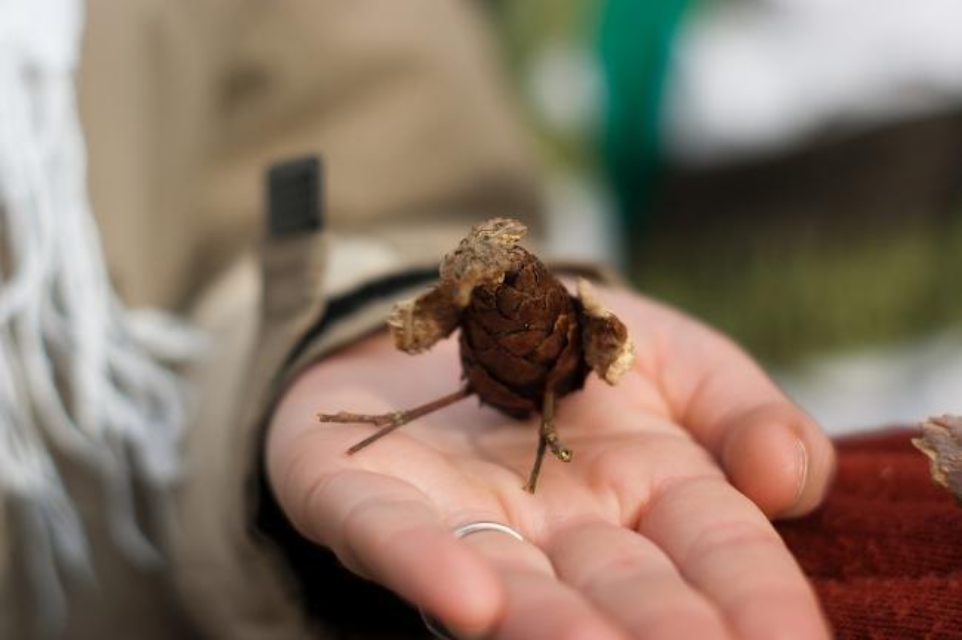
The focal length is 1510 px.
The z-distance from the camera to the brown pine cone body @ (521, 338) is 27.5 cm.
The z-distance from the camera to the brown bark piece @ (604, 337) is 27.3 cm.
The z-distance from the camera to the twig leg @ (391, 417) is 28.0 cm.
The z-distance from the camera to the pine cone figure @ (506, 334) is 27.5 cm.
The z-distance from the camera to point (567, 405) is 29.5 cm.
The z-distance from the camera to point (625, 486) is 26.8 cm.
